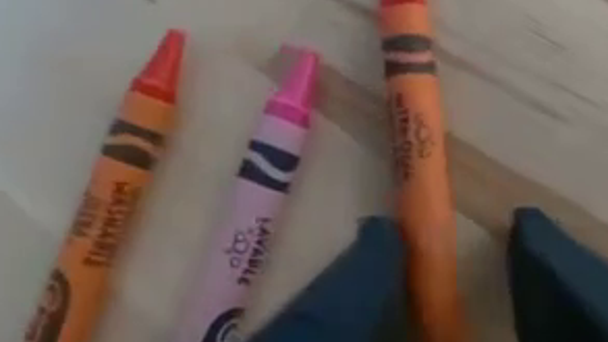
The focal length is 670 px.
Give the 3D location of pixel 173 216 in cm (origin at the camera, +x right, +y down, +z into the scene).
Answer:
(-2.0, 0.7, 11.2)

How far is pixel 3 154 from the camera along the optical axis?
0.12 meters

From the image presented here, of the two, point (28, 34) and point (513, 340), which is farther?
point (28, 34)

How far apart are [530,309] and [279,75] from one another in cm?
5.3

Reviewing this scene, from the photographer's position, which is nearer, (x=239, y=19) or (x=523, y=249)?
(x=523, y=249)

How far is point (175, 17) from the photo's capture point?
0.11 meters

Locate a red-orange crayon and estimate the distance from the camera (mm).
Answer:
[416, 133], 95 mm

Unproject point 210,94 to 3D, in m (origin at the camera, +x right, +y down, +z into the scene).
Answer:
(-0.015, -0.013, 0.112)

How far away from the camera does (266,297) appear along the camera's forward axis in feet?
0.35

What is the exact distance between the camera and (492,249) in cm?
10.0

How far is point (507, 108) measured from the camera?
0.10m

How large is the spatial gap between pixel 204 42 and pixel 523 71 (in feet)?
0.17

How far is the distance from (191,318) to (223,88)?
0.04m

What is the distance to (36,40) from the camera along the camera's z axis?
119mm

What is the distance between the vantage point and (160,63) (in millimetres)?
108

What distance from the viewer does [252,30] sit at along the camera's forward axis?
11.1 centimetres
